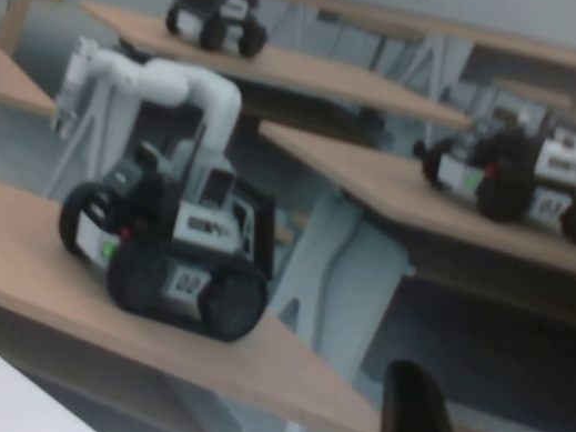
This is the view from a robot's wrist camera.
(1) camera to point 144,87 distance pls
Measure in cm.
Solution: 17.4 cm.
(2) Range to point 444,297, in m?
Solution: 0.141 m.
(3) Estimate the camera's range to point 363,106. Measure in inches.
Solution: 5.9 in.
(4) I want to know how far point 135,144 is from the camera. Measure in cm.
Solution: 17.4 cm.
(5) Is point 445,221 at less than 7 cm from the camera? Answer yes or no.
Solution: No.
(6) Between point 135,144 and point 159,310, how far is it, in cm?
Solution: 4.3 cm.
